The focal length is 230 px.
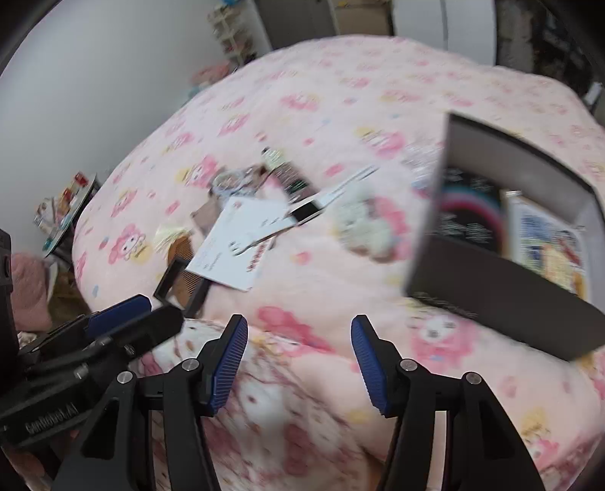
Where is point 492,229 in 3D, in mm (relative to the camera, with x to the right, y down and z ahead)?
(217, -22, 203)

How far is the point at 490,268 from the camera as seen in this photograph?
0.133 meters

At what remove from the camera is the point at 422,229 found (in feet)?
0.869

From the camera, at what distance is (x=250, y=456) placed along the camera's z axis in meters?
0.108

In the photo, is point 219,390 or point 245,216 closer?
point 219,390

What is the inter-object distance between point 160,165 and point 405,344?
22.76 inches

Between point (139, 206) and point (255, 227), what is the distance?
0.281 metres

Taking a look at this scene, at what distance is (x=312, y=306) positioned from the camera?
0.741 feet

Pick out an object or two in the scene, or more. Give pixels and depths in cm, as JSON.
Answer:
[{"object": "black box", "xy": [492, 287], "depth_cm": 14.4}, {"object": "pale plush toy", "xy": [363, 223], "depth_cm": 24.9}]

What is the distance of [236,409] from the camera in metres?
0.130

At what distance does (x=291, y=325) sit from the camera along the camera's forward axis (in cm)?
22.5

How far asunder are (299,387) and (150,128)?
2137 mm

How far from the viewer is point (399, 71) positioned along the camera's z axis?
535 mm

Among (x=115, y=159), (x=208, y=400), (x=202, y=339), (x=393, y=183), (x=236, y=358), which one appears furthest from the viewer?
(x=115, y=159)

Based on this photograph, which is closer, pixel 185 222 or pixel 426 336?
pixel 426 336

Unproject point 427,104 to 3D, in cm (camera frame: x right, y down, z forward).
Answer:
(28.2, -32.6, 40.9)

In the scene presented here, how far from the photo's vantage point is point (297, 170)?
0.363m

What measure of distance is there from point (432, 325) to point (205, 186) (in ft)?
1.297
